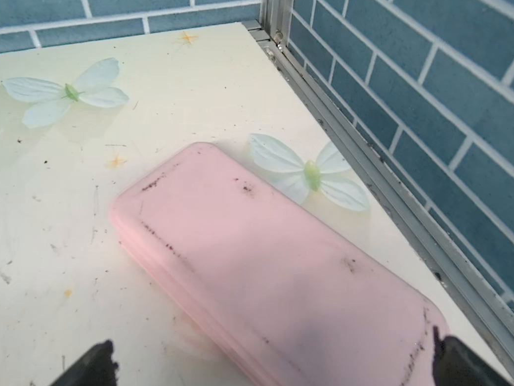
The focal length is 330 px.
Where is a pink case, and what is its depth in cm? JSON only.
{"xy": [275, 281], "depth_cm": 18.3}
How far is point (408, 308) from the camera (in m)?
0.178
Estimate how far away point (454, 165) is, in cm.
28.0
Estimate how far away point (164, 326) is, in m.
0.192
